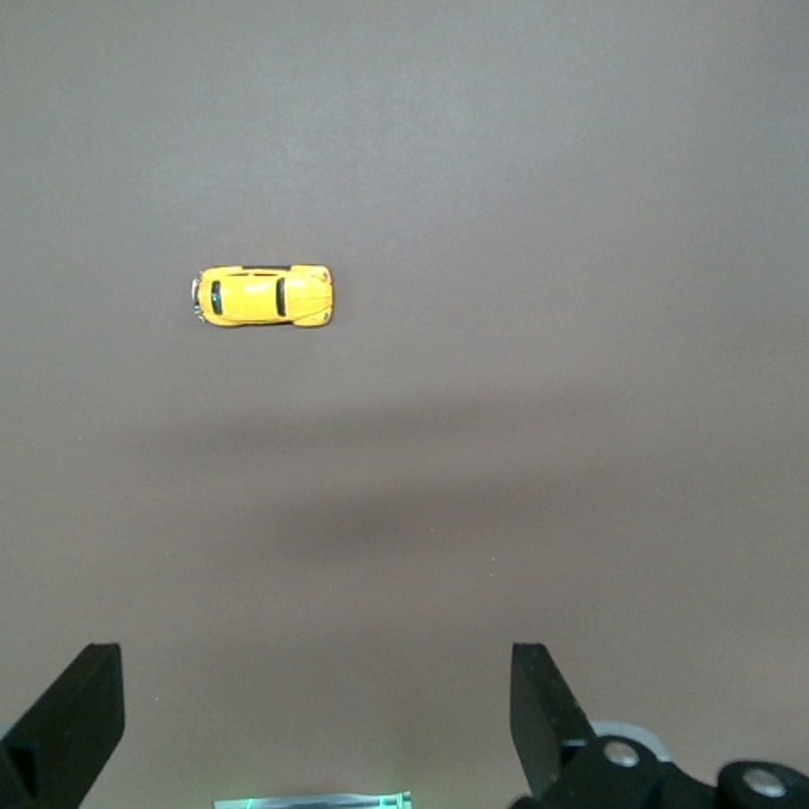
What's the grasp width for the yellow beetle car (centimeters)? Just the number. 4.5
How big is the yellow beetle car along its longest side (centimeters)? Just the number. 11.0
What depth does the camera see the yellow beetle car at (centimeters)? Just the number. 50.3
